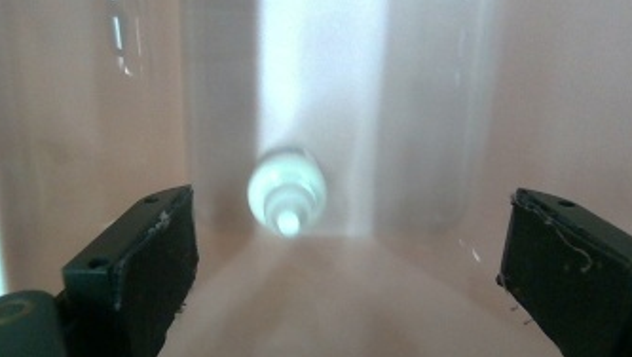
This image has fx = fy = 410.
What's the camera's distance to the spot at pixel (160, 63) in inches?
about 7.5 in
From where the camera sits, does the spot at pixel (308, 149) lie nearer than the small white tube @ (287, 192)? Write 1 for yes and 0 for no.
0
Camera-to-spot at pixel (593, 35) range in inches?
about 7.6 in
